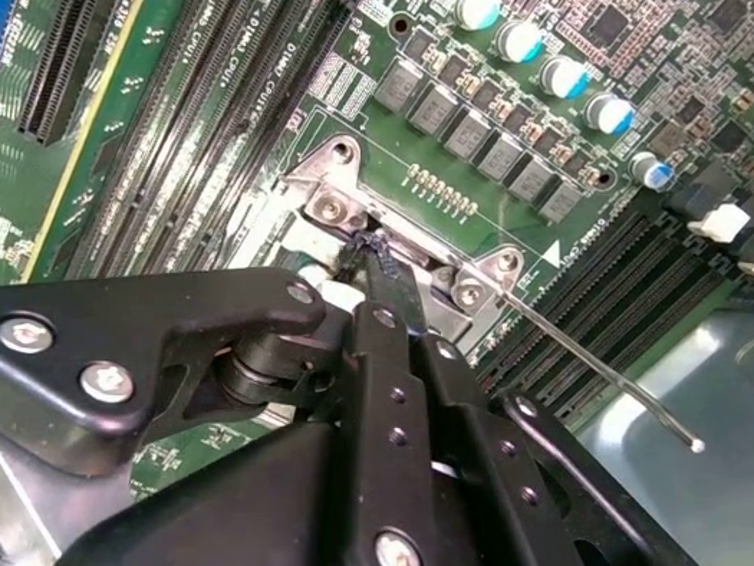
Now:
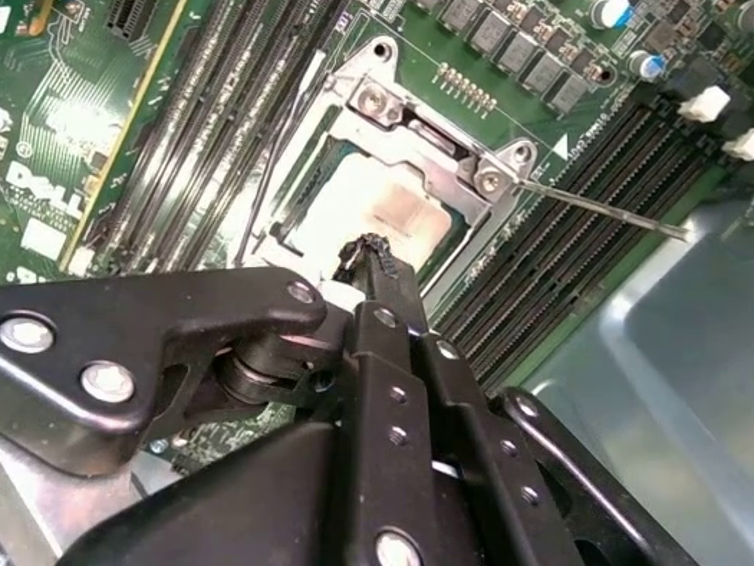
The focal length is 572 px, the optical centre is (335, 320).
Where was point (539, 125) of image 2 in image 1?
[526, 231]
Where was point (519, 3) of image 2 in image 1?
[502, 101]
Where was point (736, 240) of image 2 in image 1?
[752, 364]
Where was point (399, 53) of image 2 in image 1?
[363, 154]
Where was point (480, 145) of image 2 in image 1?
[458, 254]
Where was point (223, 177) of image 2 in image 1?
hidden
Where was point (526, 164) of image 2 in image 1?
[511, 273]
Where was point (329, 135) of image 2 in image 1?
[281, 246]
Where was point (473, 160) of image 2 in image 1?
[450, 270]
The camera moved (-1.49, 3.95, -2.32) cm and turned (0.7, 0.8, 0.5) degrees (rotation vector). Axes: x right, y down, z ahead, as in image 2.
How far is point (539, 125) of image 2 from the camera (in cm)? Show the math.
Same point in image 1: (526, 231)
Lens distortion: small
With the camera's turn undone = (526, 231) rotated by (-0.7, -0.8, -0.5) degrees = (516, 237)
Parallax in y = 237 − 125 = 112 px
Pixels from centre = 237 − 320 = -83 px
Depth = (focal length × move down − pixels from centre × move ahead) / parallax = (572 × 3.95 − (-83) × (-2.32)) / 112 = (2259.4 − 192.56) / 112 = 2066.84 / 112 = 18.5 cm
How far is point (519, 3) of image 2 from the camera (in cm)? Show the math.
Same point in image 1: (502, 101)
Lens distortion: small
With the camera's turn undone = (502, 101) rotated by (-0.7, -0.8, -0.5) degrees = (491, 108)
Parallax in y = 108 − 3 = 105 px
Pixels from centre = 108 − 320 = -212 px
Depth = (focal length × move down − pixels from centre × move ahead) / parallax = (572 × 3.95 − (-212) × (-2.32)) / 105 = (2259.4 − 491.84) / 105 = 1767.56 / 105 = 16.8 cm
